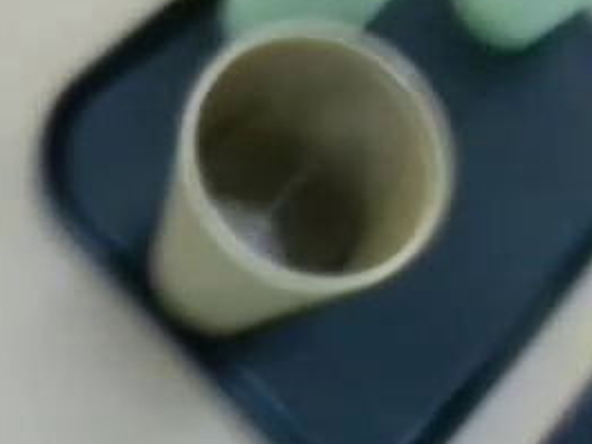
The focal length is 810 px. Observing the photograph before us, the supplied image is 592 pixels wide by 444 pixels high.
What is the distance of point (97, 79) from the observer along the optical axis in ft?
1.13

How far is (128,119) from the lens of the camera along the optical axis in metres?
0.35

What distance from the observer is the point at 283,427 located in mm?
340

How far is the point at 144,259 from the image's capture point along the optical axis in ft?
1.11

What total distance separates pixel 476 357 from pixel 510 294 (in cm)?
3.7

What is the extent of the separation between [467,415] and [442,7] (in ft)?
0.67

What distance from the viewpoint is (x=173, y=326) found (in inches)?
13.20

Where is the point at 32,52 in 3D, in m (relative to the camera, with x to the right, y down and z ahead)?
(-0.114, -0.078, 0.346)

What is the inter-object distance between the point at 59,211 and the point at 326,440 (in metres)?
0.15

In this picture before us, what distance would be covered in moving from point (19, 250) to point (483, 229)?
0.22 metres

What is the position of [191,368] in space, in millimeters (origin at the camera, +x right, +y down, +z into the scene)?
(-44, 63, 342)

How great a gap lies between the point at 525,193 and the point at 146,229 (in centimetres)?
19.4

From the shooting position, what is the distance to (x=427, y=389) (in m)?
0.37

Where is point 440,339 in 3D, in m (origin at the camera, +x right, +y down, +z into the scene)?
(0.069, 0.054, 0.380)

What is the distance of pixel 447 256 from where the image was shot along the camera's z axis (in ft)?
1.28

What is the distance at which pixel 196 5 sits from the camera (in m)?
0.36

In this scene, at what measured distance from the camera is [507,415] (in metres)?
0.39

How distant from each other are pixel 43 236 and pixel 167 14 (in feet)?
0.37
